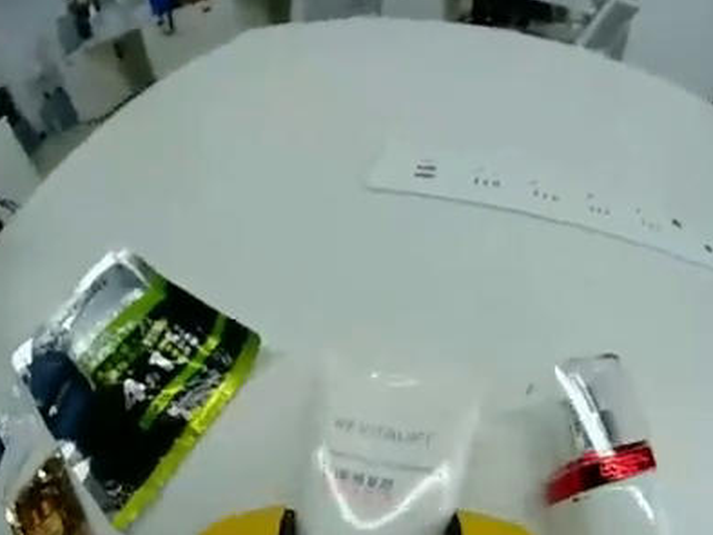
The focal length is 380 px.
depth difference (point 260,231 farther than point 594,379) (centimetres) = 12
depth difference (point 336,156 farther than point 95,301) (centimetres) = 8
depth difference (point 305,91 farther than point 447,468) (centimetres) = 28
point 267,432 camera range (centimetres) = 15
